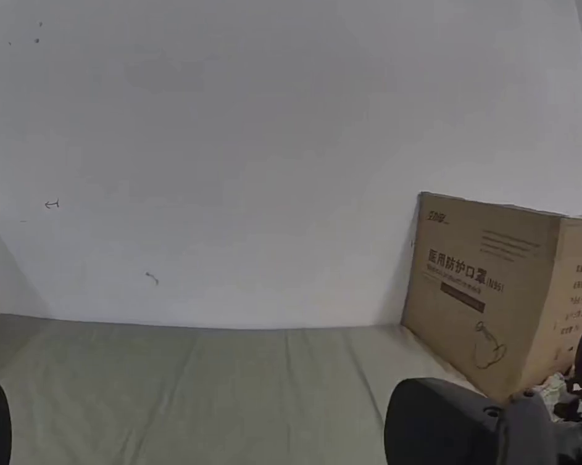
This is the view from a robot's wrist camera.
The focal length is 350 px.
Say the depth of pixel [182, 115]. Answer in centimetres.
98.0 centimetres
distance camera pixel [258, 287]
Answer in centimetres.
114.2 centimetres
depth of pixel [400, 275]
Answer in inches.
51.2 inches
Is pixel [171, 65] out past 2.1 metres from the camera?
No
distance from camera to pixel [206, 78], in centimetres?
98.0 centimetres
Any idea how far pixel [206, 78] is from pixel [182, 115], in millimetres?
139 millimetres
